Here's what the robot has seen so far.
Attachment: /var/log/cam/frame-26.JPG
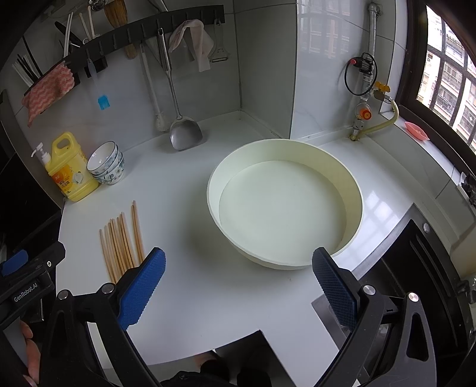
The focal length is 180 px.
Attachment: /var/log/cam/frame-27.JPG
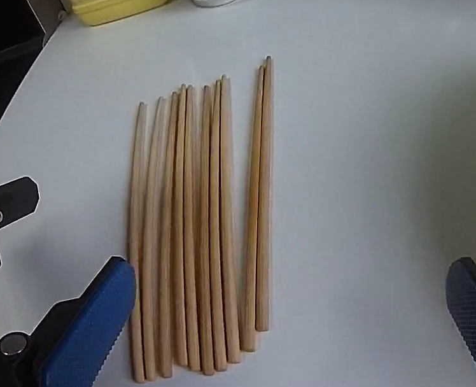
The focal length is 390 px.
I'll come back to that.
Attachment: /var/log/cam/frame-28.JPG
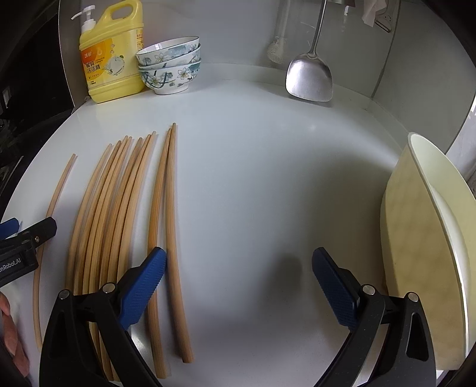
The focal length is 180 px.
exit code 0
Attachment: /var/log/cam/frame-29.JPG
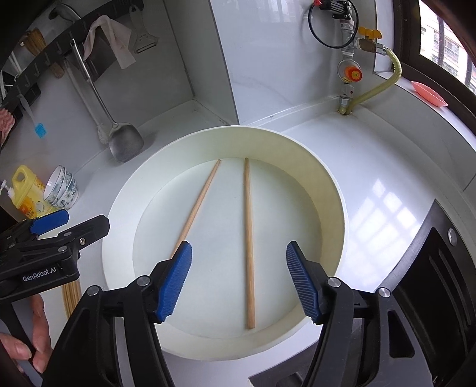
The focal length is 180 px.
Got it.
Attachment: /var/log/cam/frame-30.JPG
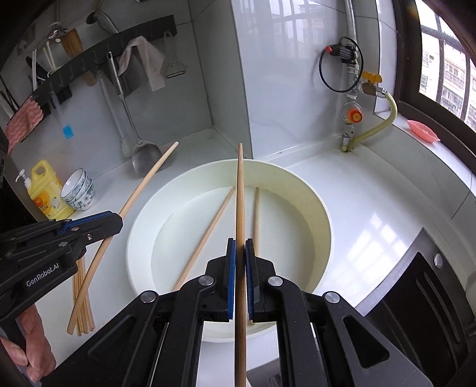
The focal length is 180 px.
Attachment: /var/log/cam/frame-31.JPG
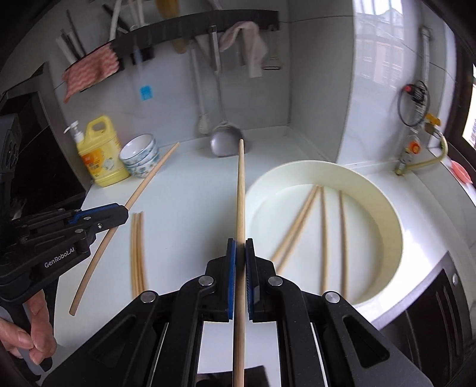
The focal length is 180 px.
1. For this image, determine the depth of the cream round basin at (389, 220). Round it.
In camera coordinates, the cream round basin at (389, 220) has a depth of 10 inches.
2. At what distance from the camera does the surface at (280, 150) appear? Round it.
As far as I can tell, the surface at (280, 150) is 21 inches from the camera.
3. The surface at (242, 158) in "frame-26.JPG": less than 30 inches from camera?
Yes
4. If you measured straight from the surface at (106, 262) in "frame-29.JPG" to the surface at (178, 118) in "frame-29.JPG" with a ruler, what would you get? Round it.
From the surface at (106, 262) in "frame-29.JPG" to the surface at (178, 118) in "frame-29.JPG" it is 18 inches.
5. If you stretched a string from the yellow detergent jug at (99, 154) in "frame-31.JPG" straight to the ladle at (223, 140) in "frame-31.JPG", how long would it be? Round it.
Straight-line distance, the yellow detergent jug at (99, 154) in "frame-31.JPG" to the ladle at (223, 140) in "frame-31.JPG": 15 inches.
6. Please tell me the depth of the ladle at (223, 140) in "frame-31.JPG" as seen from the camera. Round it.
Along the camera's viewing axis, the ladle at (223, 140) in "frame-31.JPG" is 19 inches out.
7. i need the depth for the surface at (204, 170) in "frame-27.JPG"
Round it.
The surface at (204, 170) in "frame-27.JPG" sits 11 inches from the camera.
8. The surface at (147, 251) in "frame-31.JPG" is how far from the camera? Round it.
The surface at (147, 251) in "frame-31.JPG" lies at roughly 13 inches from the camera.
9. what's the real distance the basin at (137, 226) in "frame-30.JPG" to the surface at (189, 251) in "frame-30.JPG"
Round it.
The basin at (137, 226) in "frame-30.JPG" and the surface at (189, 251) in "frame-30.JPG" sit about 4 inches from each other.
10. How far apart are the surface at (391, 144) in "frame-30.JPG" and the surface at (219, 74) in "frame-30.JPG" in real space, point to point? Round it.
The actual distance between the surface at (391, 144) in "frame-30.JPG" and the surface at (219, 74) in "frame-30.JPG" is close to 18 inches.
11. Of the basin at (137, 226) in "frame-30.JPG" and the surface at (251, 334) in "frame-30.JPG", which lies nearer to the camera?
Comparing the basin at (137, 226) in "frame-30.JPG" and the surface at (251, 334) in "frame-30.JPG", the smaller distance from the camera belongs to the surface at (251, 334) in "frame-30.JPG".
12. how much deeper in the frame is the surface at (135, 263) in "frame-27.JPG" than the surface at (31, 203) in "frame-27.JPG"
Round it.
Relative to the surface at (31, 203) in "frame-27.JPG", the surface at (135, 263) in "frame-27.JPG" is further back by 3 inches.
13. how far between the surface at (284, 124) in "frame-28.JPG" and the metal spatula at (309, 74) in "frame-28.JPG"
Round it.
Measured point to point, the surface at (284, 124) in "frame-28.JPG" and the metal spatula at (309, 74) in "frame-28.JPG" are 6 inches apart.
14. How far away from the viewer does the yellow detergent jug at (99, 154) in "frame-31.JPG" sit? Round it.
Relative to the camera, the yellow detergent jug at (99, 154) in "frame-31.JPG" sits at a depth of 16 inches.
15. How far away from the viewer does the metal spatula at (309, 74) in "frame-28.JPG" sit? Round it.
The camera sees the metal spatula at (309, 74) in "frame-28.JPG" at a depth of 10 inches.
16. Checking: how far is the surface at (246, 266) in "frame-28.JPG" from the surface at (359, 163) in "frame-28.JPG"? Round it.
The real-world distance between the surface at (246, 266) in "frame-28.JPG" and the surface at (359, 163) in "frame-28.JPG" is approximately 8 inches.
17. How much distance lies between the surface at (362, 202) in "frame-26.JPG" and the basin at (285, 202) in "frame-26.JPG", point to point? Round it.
Straight-line distance, the surface at (362, 202) in "frame-26.JPG" to the basin at (285, 202) in "frame-26.JPG": 6 inches.
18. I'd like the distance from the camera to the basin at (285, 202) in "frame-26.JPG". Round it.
The z-distance from the camera to the basin at (285, 202) in "frame-26.JPG" is 14 inches.
